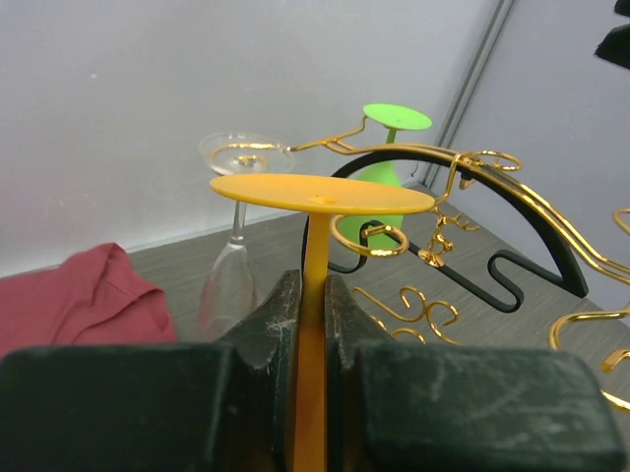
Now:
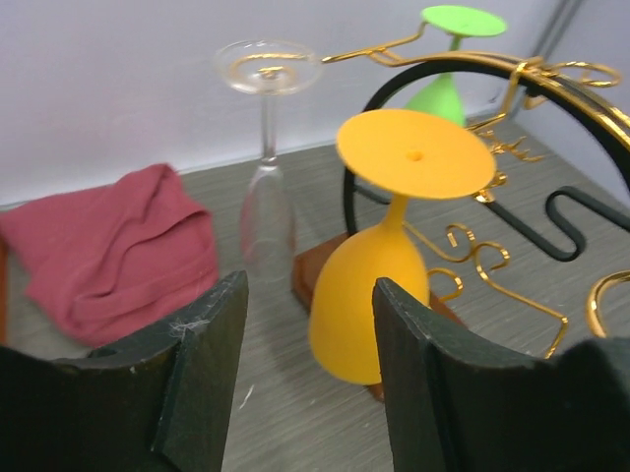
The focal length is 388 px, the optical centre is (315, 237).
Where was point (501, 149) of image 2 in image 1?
[445, 222]
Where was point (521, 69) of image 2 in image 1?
[457, 159]
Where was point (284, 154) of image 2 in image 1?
hidden
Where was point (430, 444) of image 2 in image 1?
on the gripper
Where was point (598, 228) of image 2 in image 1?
[515, 282]
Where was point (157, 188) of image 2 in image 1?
[105, 268]
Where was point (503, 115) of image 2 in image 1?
[446, 195]
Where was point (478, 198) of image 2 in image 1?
[430, 263]
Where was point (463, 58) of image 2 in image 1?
[406, 149]
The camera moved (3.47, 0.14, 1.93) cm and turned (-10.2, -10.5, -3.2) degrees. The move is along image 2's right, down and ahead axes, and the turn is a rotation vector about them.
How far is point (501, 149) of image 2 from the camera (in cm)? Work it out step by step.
Same point in image 1: (445, 222)
Lens distortion: small
Without the rotation = (445, 222) rotated by (10.2, 10.5, 3.2) degrees = (537, 157)
Parallax in x = 537 - 501 = 36 px
Pixels from centre = 537 - 315 = 222 px
Depth = (focal length * move right - pixels from centre * move ahead) / parallax = (388 * 3.47 - 222 * 1.93) / 36 = (1346.36 - 428.46) / 36 = 917.9 / 36 = 25.5 cm
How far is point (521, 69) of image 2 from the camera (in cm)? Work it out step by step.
Same point in image 1: (457, 159)
Lens distortion: small
Without the rotation = (457, 159) rotated by (10.2, 10.5, 3.2) degrees = (563, 84)
Parallax in x = 563 - 521 = 42 px
Pixels from centre = 563 - 315 = 248 px
Depth = (focal length * move right - pixels from centre * move ahead) / parallax = (388 * 3.47 - 248 * 1.93) / 42 = (1346.36 - 478.64) / 42 = 867.72 / 42 = 20.7 cm
